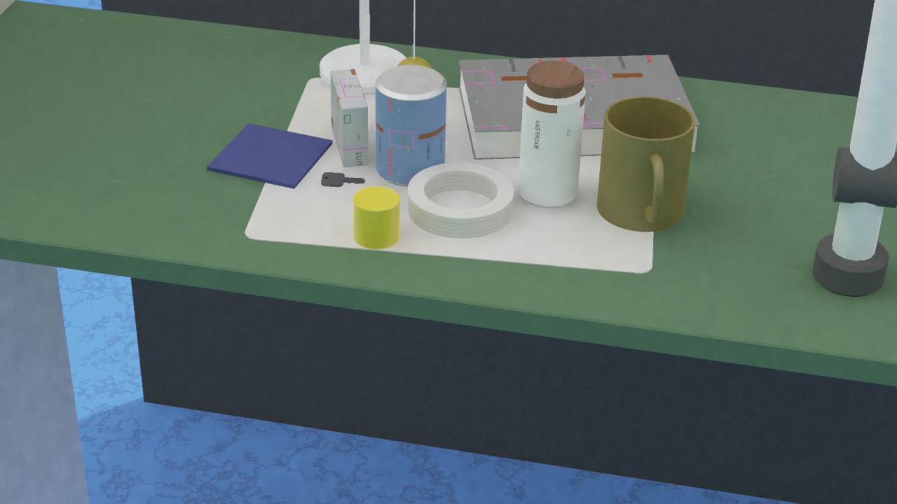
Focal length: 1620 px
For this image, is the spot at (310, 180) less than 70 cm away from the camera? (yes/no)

No.

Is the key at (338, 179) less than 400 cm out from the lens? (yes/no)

Yes.

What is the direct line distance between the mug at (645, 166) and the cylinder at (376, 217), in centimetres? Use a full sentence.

In the real scene, the mug at (645, 166) and the cylinder at (376, 217) are separated by 27 cm, point to point.

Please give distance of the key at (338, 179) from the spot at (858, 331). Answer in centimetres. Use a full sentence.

From the key at (338, 179) to the spot at (858, 331) it is 56 cm.

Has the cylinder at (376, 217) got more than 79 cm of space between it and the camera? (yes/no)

Yes.

